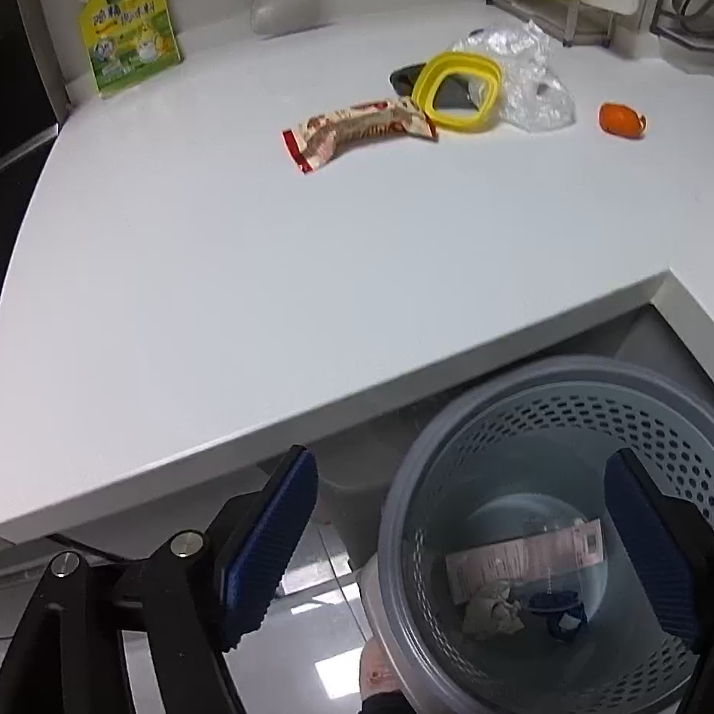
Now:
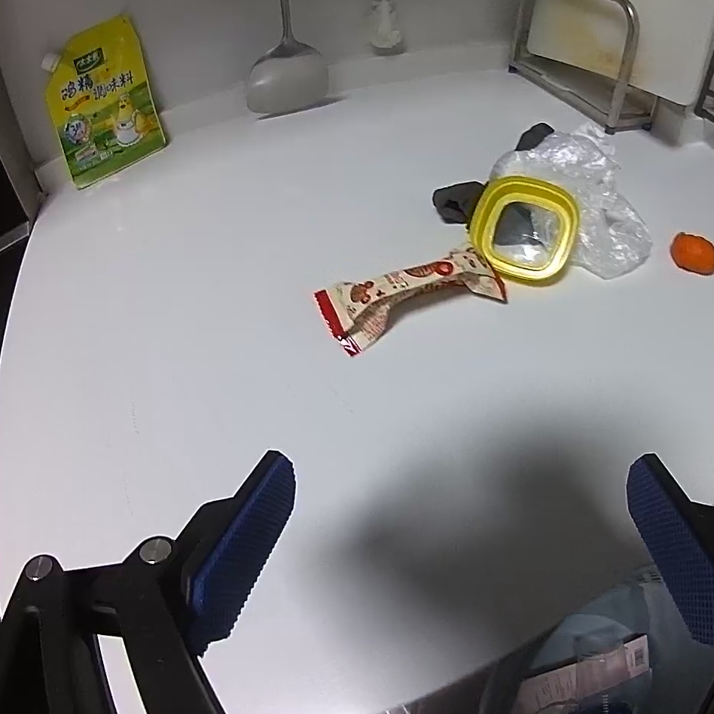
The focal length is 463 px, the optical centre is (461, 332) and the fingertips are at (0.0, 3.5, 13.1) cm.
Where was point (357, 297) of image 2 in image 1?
[311, 125]
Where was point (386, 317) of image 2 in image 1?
[334, 145]
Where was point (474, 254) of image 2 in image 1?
[411, 104]
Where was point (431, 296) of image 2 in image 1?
[376, 137]
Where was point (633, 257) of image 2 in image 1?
[556, 116]
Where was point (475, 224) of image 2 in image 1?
[418, 88]
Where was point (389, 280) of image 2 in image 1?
[337, 114]
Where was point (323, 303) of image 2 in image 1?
[288, 137]
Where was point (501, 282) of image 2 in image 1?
[433, 126]
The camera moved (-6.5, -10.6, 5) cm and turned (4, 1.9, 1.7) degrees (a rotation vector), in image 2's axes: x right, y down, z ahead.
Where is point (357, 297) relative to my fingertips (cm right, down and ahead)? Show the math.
Same point in image 1: (311, 125)
Lens distortion: too large to triangulate
Depth by eye ≈ 25.8 cm
Right of the camera ≈ -6.0 cm
Down from the camera ≈ -2.0 cm
Offset = (right, down, depth) − fingertips = (-6.0, -2.0, 25.8) − (0.0, 3.5, 13.1) = (-6.0, -5.5, 12.7) cm
Between the fingers? no
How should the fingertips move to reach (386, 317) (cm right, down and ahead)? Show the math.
Same point in image 1: (334, 145)
Lens distortion: too large to triangulate
Depth by eye ≈ 27.9 cm
Right of the camera = (x − centre x) × depth / focal length = (386 − 461) × 27.9 / 463 = -4.5 cm
Down from the camera = (y − centre y) × depth / focal length = (317 − 332) × 27.9 / 463 = -0.9 cm
Offset = (right, down, depth) − fingertips = (-4.5, -0.9, 27.9) − (0.0, 3.5, 13.1) = (-4.5, -4.4, 14.8) cm
Between the fingers? no
